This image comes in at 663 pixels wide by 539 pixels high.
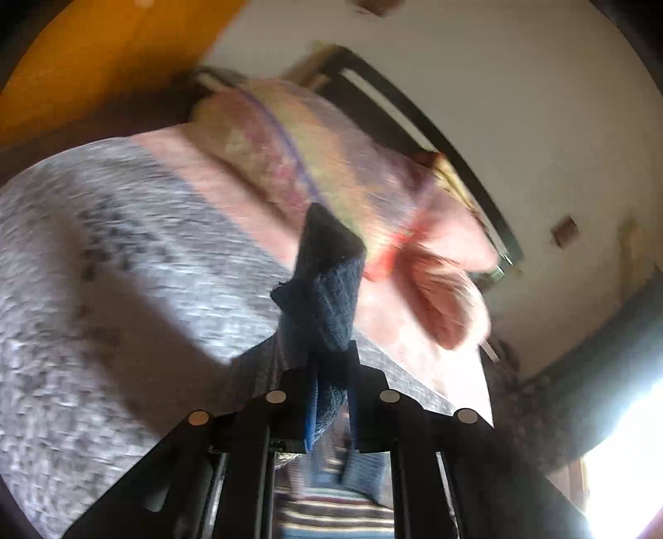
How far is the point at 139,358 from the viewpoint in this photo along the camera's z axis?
0.751 ft

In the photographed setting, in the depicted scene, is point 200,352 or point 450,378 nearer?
point 200,352

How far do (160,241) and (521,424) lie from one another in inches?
122.14

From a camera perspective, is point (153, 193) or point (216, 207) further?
point (216, 207)

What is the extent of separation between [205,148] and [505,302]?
2.291 metres

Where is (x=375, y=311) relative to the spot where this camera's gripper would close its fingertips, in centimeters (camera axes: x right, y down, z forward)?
(12.1, 4.2, 55.6)

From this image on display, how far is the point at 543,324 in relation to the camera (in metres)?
1.829

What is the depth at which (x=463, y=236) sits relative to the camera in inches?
35.33

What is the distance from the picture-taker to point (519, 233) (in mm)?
1486

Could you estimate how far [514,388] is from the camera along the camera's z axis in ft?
7.067

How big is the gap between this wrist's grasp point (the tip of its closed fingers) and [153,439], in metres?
0.241

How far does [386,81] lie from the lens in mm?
1127

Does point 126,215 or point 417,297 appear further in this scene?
point 417,297

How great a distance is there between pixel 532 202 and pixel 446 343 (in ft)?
4.499

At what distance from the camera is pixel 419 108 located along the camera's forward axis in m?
1.198

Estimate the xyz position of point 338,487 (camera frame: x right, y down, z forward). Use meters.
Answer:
(0.011, 0.309, 0.296)

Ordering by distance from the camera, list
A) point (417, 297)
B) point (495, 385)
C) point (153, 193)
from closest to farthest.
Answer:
point (153, 193) → point (417, 297) → point (495, 385)

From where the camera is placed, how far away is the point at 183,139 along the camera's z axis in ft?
1.713

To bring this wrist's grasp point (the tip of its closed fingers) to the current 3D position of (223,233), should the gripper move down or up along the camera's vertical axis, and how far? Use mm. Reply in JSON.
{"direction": "up", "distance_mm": 128}

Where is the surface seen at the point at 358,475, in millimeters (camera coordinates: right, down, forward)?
(45, 316, 331)

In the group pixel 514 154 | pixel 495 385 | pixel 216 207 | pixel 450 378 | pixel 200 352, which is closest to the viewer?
pixel 200 352

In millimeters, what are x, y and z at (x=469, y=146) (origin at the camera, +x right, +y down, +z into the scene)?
(866, -855, 1258)

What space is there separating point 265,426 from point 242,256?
417 mm

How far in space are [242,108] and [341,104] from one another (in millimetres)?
1031

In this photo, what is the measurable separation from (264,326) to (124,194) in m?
0.347

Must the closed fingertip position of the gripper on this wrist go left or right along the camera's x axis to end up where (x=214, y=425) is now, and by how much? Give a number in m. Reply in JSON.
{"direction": "left", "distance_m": 0.038}

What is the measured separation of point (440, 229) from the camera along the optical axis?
2.790 feet
